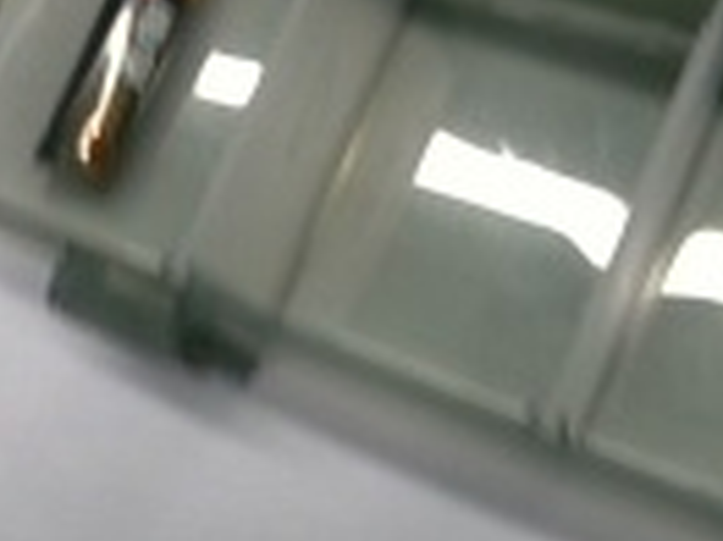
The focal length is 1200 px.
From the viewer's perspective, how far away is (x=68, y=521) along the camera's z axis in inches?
7.57

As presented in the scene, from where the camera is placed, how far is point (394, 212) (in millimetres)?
191

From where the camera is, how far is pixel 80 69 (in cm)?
19.0

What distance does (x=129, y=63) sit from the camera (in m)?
0.190

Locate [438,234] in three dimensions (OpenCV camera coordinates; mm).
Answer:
(11, -5, 189)

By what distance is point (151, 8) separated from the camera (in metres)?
0.191

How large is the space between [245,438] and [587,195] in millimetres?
63

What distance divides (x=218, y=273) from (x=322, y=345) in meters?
0.020

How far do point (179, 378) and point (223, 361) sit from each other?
1.8cm

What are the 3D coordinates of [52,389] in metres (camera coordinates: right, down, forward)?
(-0.052, 0.020, 0.198)

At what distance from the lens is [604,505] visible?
0.177 meters

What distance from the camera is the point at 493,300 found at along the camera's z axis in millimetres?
185

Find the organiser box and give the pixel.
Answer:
(720, 91)

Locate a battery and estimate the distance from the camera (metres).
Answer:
(129,35), 0.190 metres

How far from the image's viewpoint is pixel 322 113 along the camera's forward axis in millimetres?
179
